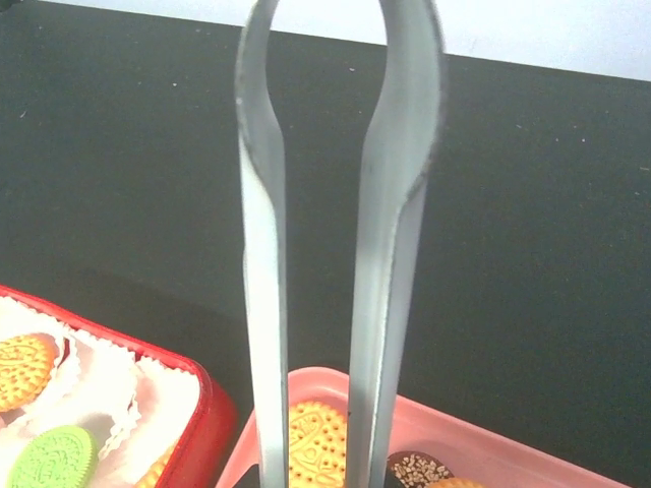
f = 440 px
Could you check if point (543, 124) is closer to the camera than 20 centimeters?
no
Looking at this photo, what's the depth of point (137, 436)?
22.9 centimeters
In this photo, does point (9, 170) lie less than 20 centimeters from the point the shot was taken from?
no
